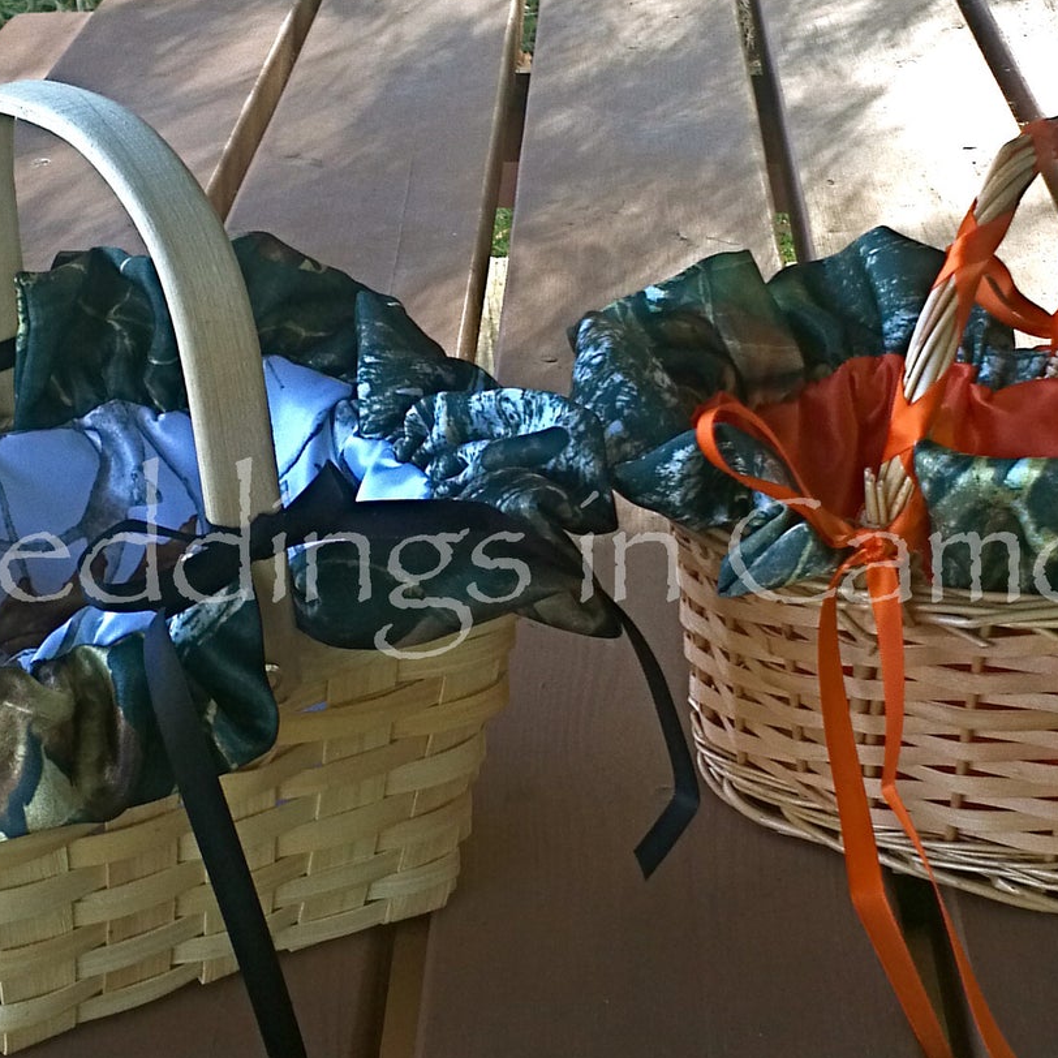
Q: please estimate depth for the basket rim near (966,601)
A: Estimated at 43.1 in.
Q: what depth is the light tan woven basket near (339,709) at
A: Looks like 43.9 in.
